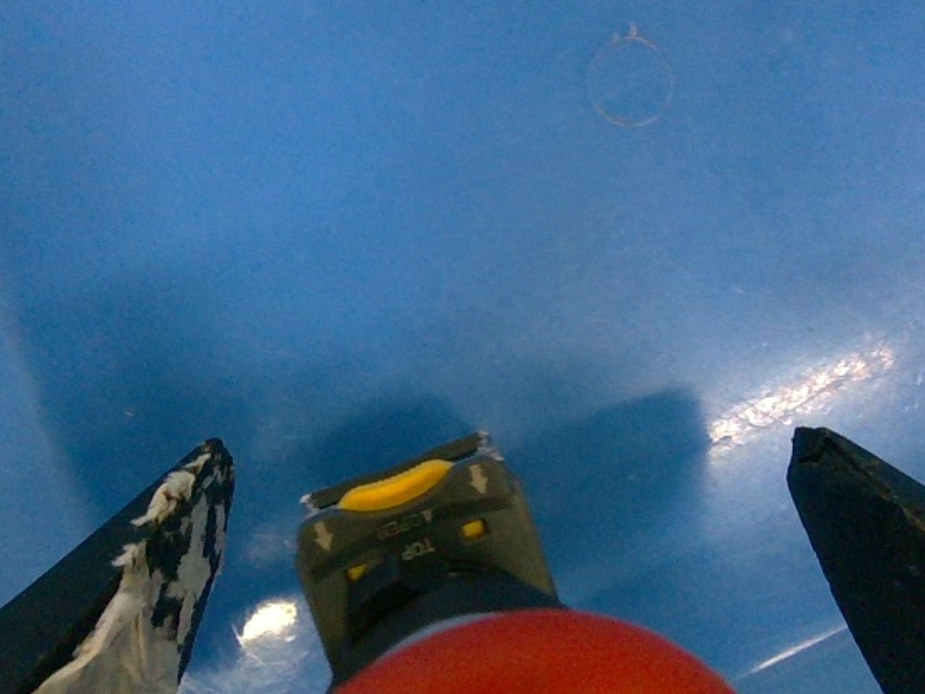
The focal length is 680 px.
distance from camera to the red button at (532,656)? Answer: Approx. 2.3 inches
